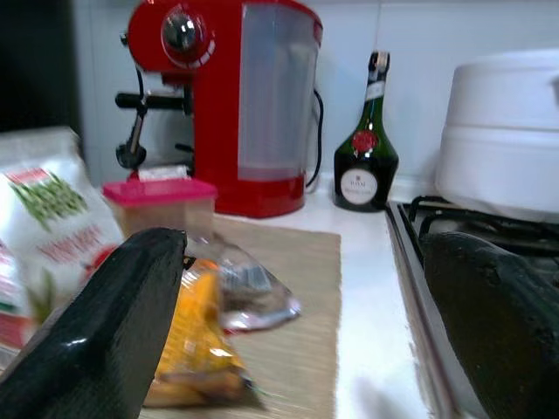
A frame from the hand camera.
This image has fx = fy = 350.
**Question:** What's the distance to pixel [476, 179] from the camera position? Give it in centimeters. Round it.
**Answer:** Roughly 39 cm

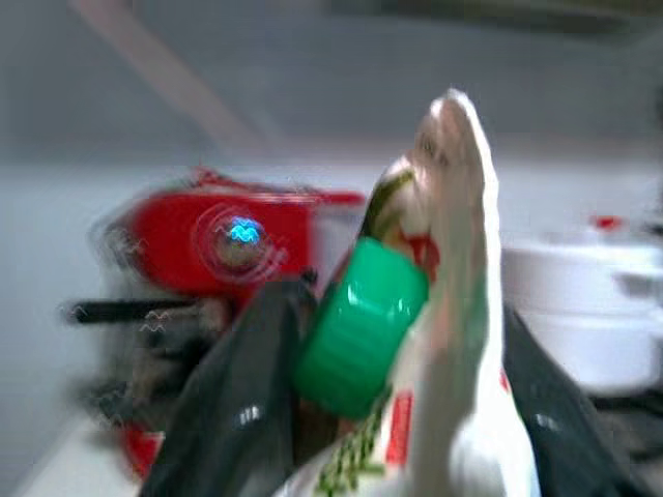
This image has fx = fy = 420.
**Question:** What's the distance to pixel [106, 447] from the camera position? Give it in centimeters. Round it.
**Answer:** Roughly 44 cm

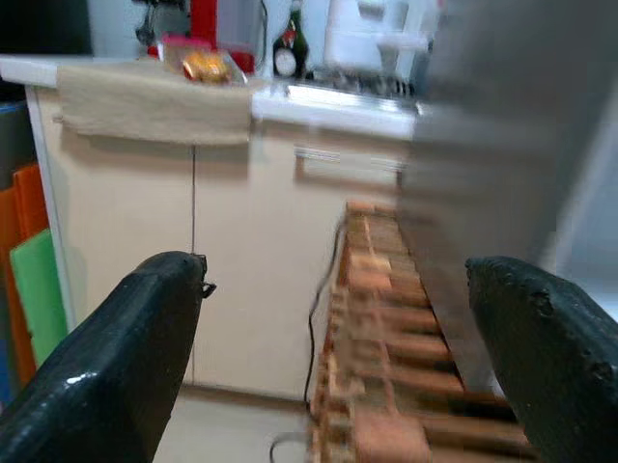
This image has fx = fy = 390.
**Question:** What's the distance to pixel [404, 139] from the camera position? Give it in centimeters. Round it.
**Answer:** Roughly 65 cm

